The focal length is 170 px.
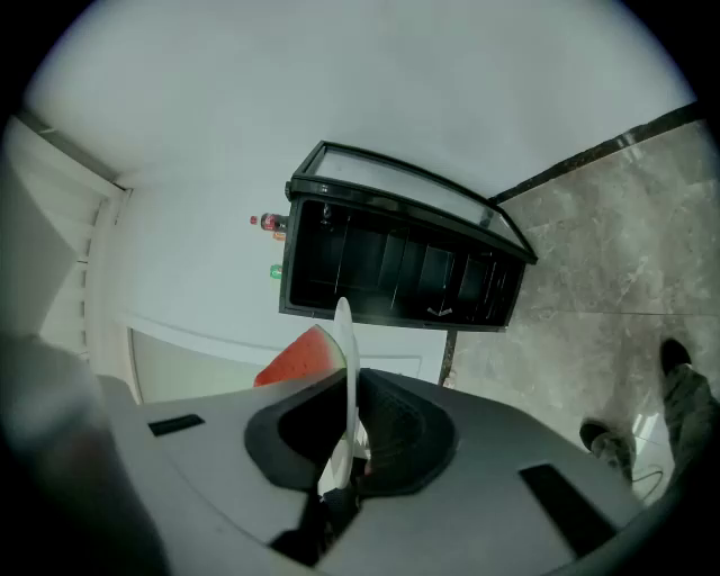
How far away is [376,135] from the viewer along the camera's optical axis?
56.5cm

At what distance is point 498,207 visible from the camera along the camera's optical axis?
793 mm

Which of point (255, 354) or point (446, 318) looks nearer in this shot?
point (446, 318)

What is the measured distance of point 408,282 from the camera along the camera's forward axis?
894 mm

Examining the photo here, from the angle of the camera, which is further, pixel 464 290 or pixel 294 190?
pixel 464 290

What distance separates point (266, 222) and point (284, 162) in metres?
0.408

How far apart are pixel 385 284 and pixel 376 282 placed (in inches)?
1.90

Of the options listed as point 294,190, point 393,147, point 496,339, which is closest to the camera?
point 294,190

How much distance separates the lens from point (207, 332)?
776 mm

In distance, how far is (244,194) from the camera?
691 millimetres

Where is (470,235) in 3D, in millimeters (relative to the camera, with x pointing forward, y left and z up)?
(536, -401, 182)

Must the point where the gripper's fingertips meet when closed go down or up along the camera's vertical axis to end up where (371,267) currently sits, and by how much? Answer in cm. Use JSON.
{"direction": "up", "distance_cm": 14.9}

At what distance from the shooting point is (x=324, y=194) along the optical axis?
442mm

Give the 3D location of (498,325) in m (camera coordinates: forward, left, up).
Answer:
(0.713, -0.710, -0.202)

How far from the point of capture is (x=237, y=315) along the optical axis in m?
0.798

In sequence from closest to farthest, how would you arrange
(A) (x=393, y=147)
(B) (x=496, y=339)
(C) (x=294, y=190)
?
(C) (x=294, y=190) → (A) (x=393, y=147) → (B) (x=496, y=339)

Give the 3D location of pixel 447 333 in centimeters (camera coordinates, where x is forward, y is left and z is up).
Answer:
(106.5, -60.0, -32.5)

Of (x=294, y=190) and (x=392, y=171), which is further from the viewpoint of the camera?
(x=392, y=171)

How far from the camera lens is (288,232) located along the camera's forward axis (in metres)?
0.481

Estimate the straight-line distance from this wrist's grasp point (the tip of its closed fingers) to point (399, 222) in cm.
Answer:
55.5

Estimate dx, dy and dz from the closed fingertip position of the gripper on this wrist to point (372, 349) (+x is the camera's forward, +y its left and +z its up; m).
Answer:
(0.868, -0.088, -0.324)

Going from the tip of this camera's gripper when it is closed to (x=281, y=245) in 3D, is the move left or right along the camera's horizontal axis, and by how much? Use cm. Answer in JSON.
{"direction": "left", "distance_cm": 37.3}

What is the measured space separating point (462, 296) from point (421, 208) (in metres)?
0.586

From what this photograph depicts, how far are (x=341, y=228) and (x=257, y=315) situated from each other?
0.626m

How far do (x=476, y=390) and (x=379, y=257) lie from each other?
3.335 feet

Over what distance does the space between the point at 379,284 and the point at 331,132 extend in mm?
738

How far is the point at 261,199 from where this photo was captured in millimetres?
709
